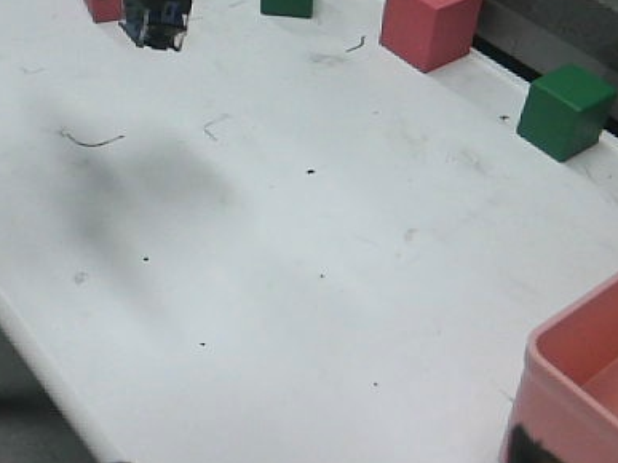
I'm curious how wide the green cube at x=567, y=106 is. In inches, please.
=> 2.6 inches
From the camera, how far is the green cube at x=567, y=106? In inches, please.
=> 23.4 inches
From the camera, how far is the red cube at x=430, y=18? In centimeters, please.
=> 65.8 centimeters
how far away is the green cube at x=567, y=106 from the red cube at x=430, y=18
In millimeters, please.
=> 144 millimeters
